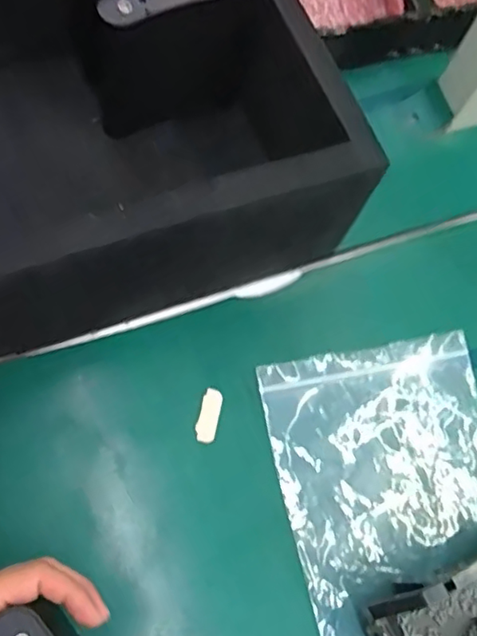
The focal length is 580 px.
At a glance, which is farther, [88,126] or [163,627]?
[88,126]

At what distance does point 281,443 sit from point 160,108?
0.307m

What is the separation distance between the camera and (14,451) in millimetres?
415

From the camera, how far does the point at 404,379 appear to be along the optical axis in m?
0.480

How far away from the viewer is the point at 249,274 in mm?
492

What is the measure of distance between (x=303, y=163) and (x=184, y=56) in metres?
0.158

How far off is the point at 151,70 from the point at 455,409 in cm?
36.5

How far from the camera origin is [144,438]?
17.14 inches

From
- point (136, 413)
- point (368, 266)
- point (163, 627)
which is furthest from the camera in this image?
point (368, 266)

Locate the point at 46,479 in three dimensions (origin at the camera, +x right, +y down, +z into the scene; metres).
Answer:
(-0.148, 0.127, 0.414)

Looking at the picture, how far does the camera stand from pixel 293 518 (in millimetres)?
426

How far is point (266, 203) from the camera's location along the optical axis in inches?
16.21

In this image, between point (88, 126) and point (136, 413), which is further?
point (88, 126)

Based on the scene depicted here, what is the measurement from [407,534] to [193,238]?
273mm

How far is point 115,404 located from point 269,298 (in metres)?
0.157

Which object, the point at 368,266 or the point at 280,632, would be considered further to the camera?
the point at 368,266

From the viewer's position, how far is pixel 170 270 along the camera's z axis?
16.99 inches

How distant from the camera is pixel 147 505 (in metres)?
0.413

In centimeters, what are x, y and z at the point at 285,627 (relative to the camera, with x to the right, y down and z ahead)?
(3.4, 22.3, 38.7)

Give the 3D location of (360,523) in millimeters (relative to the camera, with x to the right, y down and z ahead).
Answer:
(91, 160, 436)

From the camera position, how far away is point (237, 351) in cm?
46.5

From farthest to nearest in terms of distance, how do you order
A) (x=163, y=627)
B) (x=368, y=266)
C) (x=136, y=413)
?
(x=368, y=266) > (x=136, y=413) > (x=163, y=627)

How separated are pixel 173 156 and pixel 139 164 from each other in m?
0.033
